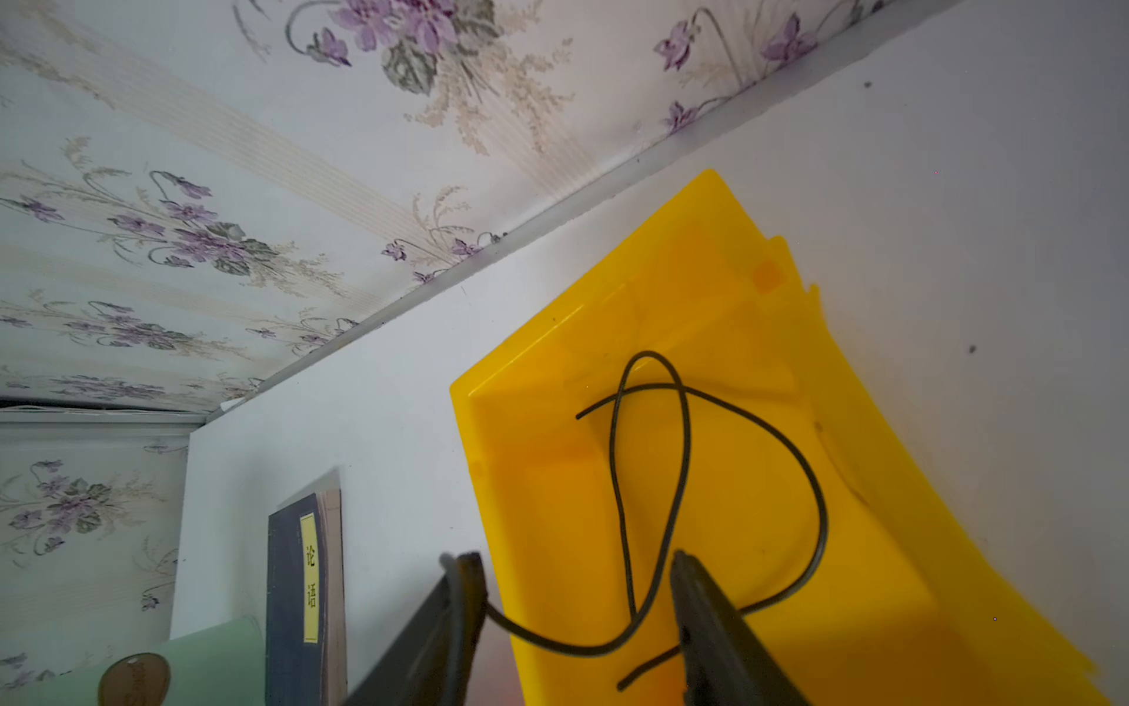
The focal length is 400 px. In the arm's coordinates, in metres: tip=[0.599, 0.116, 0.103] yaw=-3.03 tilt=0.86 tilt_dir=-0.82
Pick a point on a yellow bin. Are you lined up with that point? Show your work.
Yellow bin: at (907, 626)
Spot straight below the gripper: (695, 512)
Error right in the image ≈ 0.068 m
Error up in the image ≈ -0.025 m
Image right, in the arm's axes = (cos(yaw), sin(yaw)) = (cos(-3.03), sin(-3.03)) = (-0.994, -0.111)
Image up, in the arm's axes = (-sin(yaw), cos(yaw)) = (0.111, -0.994)
Move = error right × image right + error up × image up = 0.068 × (-0.994, -0.111) + (-0.025) × (0.111, -0.994) = (-0.070, 0.017) m
New position = tip + move = (0.599, 0.116) + (-0.070, 0.017) = (0.529, 0.133) m
Distance to move = √((-0.070)² + 0.017²) = 0.072 m
Lined up (within 0.02 m)? 0.072 ≥ 0.02, so no
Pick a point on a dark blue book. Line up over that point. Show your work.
Dark blue book: at (303, 540)
Spot straight below the gripper: (695, 512)
Error right in the image ≈ -0.340 m
Error up in the image ≈ -0.056 m
Image right, in the arm's axes = (cos(yaw), sin(yaw)) = (cos(-3.03), sin(-3.03)) = (-0.994, -0.111)
Image up, in the arm's axes = (-sin(yaw), cos(yaw)) = (0.111, -0.994)
Move = error right × image right + error up × image up = -0.340 × (-0.994, -0.111) + (-0.056) × (0.111, -0.994) = (0.332, 0.093) m
New position = tip + move = (0.599, 0.116) + (0.332, 0.093) = (0.931, 0.209) m
Distance to move = √(0.332² + 0.093²) = 0.345 m
Lined up before moving (within 0.02 m)? 0.345 ≥ 0.02, so no
